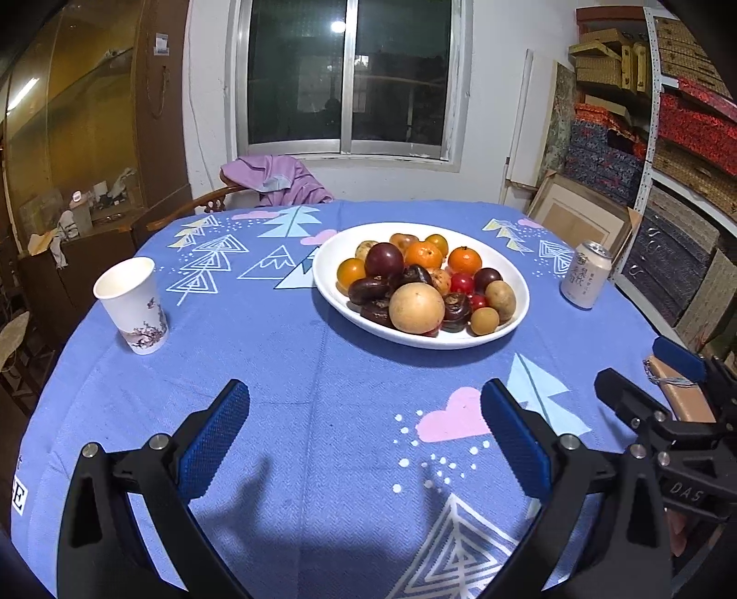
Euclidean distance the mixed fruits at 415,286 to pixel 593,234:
126.3 cm.
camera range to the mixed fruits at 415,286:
23.2 cm.
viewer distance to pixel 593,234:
94.3 cm.
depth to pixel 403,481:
16.6 cm.
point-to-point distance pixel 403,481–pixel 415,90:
159.5 cm.
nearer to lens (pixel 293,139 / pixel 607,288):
Pixel 607,288.
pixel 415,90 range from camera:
115.2 cm.
